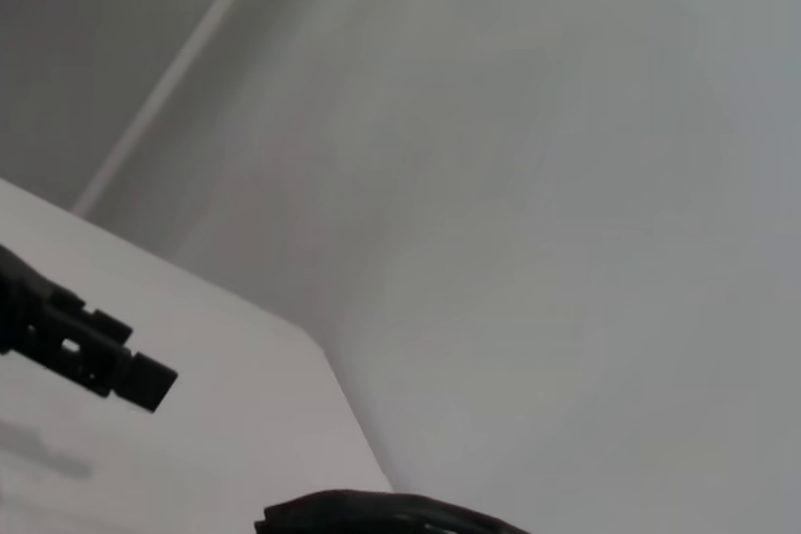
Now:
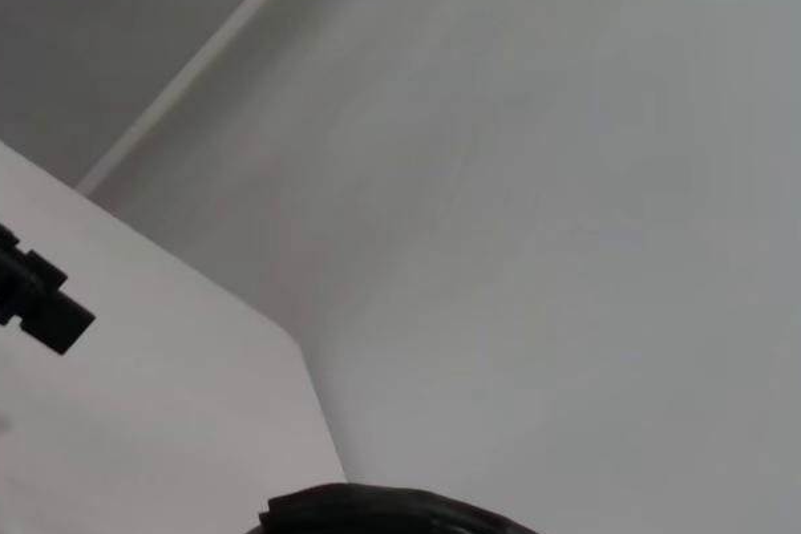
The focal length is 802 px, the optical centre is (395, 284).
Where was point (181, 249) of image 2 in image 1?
[190, 257]
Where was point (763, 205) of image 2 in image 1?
[766, 163]
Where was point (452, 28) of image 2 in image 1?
[434, 9]
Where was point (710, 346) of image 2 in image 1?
[728, 309]
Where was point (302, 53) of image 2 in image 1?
[285, 48]
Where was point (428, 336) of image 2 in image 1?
[447, 324]
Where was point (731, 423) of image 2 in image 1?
[757, 384]
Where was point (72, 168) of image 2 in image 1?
[70, 186]
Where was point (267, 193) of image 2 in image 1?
[269, 194]
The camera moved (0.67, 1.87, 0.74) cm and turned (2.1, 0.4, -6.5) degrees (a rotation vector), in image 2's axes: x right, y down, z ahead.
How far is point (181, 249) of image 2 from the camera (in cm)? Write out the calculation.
Same point in image 1: (190, 257)
Lens distortion: small
With the camera's turn undone = (190, 257) rotated by (-2.1, -0.4, 6.5) degrees = (187, 263)
Parallax in y = 263 - 249 = 14 px
Pixels from centre = 263 - 284 = -21 px
Depth = (focal length · move down - pixels from centre · move ahead) / parallax = (802 · 1.87 - (-21) · 0.74) / 14 = (1499.74 - (-15.54)) / 14 = 1515.28 / 14 = 108.2 cm
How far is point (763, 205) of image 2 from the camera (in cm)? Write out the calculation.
Same point in image 1: (766, 163)
Lens distortion: small
With the camera's turn undone = (766, 163) rotated by (-2.1, -0.4, 6.5) degrees = (767, 235)
Parallax in y = 235 - 205 = 30 px
Pixels from centre = 235 - 284 = -49 px
Depth = (focal length · move down - pixels from centre · move ahead) / parallax = (802 · 1.87 - (-49) · 0.74) / 30 = (1499.74 - (-36.26)) / 30 = 1536 / 30 = 51.2 cm
